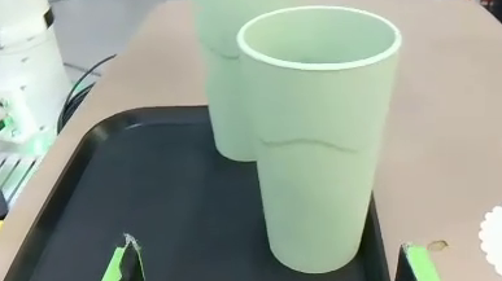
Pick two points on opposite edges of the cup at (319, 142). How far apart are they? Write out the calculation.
Real size ~ 17.1 cm
Edges: (319, 7), (319, 272)
Size in the image = 272 - 7 = 265 px
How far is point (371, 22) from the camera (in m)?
0.265
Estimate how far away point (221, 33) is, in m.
0.338
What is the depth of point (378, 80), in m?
0.223
